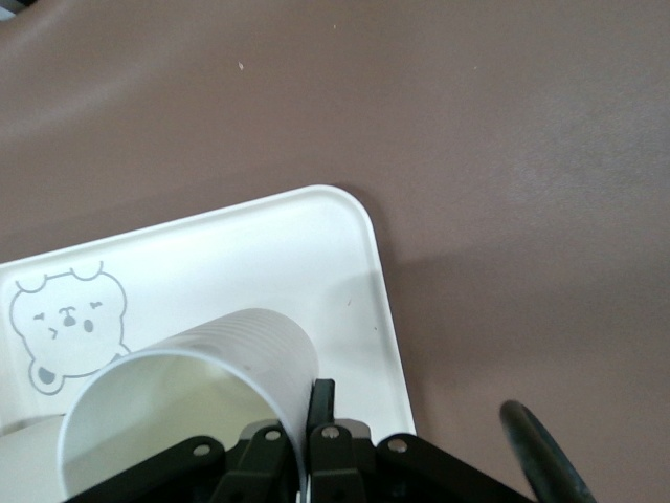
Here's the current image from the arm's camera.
<question>What's the distance to the tray seen at (314,242) from the camera position (m)? Roughly is fine.</question>
<answer>0.26 m</answer>
<question>Camera-to-surface at (63,254) range (m)? Roughly is fine.</question>
<answer>0.29 m</answer>
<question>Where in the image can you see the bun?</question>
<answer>I can't tell, because I don't see any bun.</answer>
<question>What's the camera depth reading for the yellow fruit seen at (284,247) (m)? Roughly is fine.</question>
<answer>No yellow fruit in view, so I can't say.</answer>
